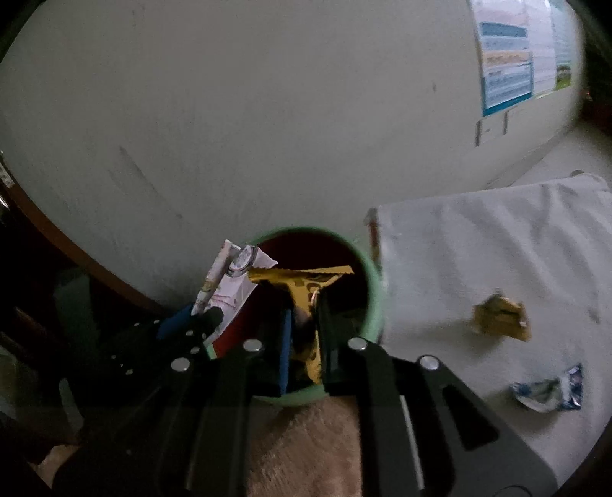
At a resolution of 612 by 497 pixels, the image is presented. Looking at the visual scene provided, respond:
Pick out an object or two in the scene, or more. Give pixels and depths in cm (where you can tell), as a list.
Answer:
- white cloth (497, 249): 22.1 cm
- crumpled yellow wrapper (501, 315)

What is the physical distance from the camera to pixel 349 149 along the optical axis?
1.379 feet

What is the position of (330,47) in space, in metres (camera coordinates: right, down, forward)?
(0.041, -0.306, 0.276)

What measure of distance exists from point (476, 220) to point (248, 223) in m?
0.404

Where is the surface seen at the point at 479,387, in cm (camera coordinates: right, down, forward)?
(17.4, 14.6, 14.9)

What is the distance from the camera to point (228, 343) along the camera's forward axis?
30.3 centimetres

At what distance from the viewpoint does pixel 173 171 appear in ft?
1.117

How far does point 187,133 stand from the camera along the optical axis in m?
0.310

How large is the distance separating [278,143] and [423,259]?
0.289 m

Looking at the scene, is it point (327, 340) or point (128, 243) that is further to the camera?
point (128, 243)

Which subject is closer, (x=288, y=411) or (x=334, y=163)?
(x=288, y=411)

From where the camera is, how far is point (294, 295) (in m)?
0.111

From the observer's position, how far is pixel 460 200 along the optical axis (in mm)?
281

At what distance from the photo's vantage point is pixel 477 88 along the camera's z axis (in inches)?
14.65

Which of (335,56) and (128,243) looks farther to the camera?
(128,243)

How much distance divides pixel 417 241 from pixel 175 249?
45.3 cm

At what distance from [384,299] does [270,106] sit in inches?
12.68

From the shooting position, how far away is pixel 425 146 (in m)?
0.464
